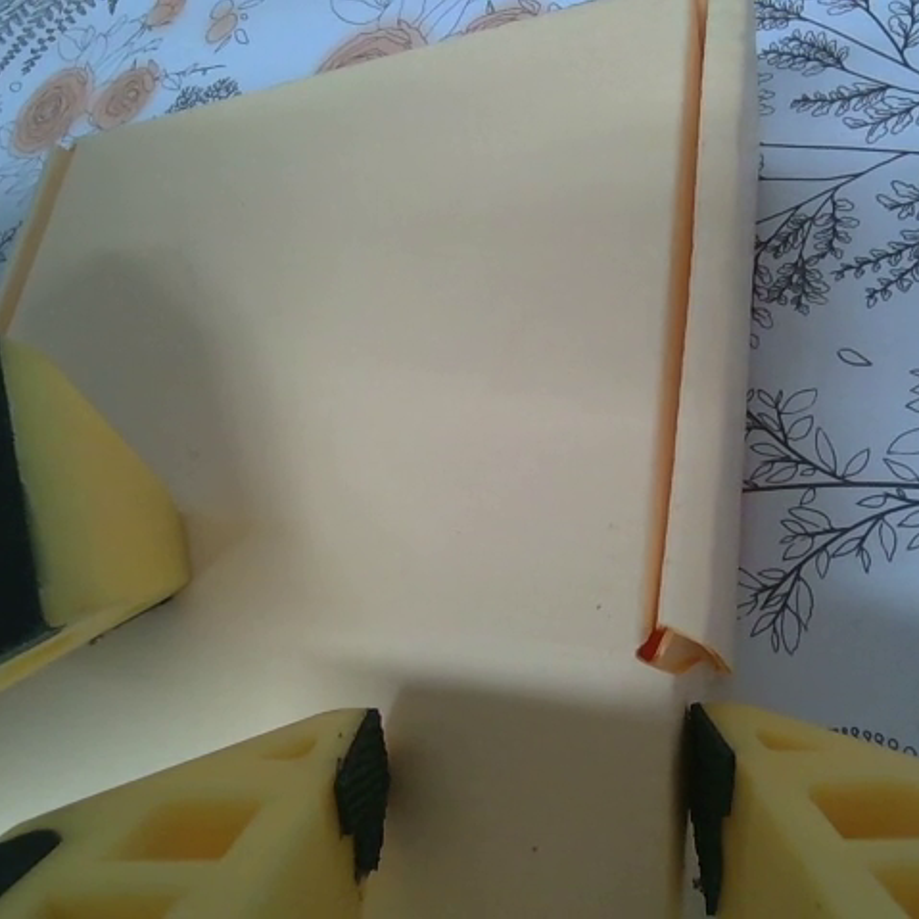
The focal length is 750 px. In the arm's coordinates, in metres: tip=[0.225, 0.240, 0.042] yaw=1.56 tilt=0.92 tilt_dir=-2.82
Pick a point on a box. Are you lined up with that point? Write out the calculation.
Box: pixel (388, 325)
Going straight down, the gripper lands at: (536, 743)
Gap right in the picture ~ -0.022 m
Gap up in the picture ~ 0.063 m
Picture right, in the arm's axes = (cos(yaw), sin(yaw)) = (cos(1.56), sin(1.56)) = (0.011, 1.000)
Picture up, in the arm's axes = (-sin(yaw), cos(yaw)) = (-1.000, 0.011)
Move = gap right * picture right + gap up * picture up = -0.022 * (0.011, 1.000) + 0.063 * (-1.000, 0.011) = (-0.063, -0.021) m
Goal = tip + move = (0.225, 0.240) + (-0.063, -0.021) = (0.162, 0.219) m
Distance to move = sqrt((-0.063)**2 + (-0.021)**2) = 0.066 m
Lined up (within 0.02 m)? 0.066 >= 0.02, so no
